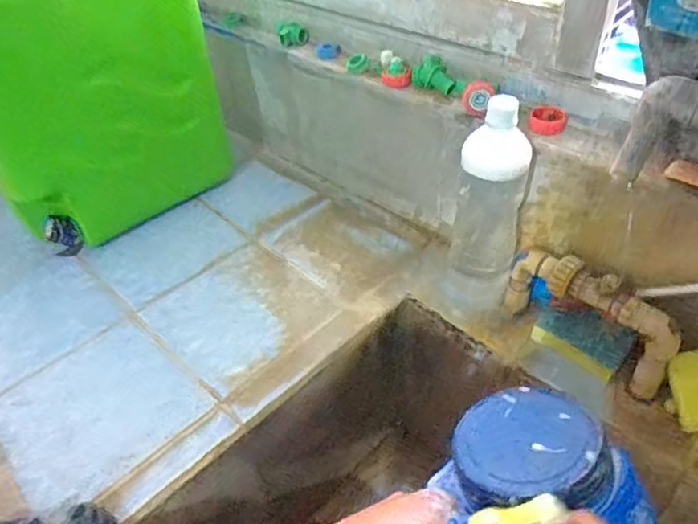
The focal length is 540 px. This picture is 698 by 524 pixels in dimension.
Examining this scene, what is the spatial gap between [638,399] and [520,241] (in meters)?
0.228

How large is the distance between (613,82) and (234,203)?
0.595 m

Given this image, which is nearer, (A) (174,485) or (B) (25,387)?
(A) (174,485)

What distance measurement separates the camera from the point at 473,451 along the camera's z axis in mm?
434

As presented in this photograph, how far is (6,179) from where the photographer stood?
31.38 inches

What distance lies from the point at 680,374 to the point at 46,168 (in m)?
0.843

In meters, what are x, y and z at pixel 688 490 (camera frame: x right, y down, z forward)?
(0.340, 0.228, 0.531)

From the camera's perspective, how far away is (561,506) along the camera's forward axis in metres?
0.367

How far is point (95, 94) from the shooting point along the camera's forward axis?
2.461ft

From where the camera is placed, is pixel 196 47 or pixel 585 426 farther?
pixel 196 47

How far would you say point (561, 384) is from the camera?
62.1 cm

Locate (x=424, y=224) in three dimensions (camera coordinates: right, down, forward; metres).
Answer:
(0.116, -0.057, 0.830)

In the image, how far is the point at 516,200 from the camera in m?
0.608

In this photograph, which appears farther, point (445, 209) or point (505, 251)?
point (445, 209)

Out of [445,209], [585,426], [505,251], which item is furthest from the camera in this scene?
[445,209]

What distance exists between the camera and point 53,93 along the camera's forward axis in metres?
0.728

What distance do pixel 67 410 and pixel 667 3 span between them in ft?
2.274

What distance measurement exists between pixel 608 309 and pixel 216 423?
0.441 m

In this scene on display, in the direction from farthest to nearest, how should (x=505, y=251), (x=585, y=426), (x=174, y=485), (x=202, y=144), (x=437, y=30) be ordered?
(x=202, y=144)
(x=437, y=30)
(x=505, y=251)
(x=174, y=485)
(x=585, y=426)

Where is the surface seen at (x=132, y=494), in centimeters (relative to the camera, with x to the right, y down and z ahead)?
(-21.6, 23.4, 55.6)

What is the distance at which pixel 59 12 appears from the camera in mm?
662

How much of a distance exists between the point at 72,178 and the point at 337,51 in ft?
1.444

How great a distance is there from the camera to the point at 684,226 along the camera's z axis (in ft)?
1.721
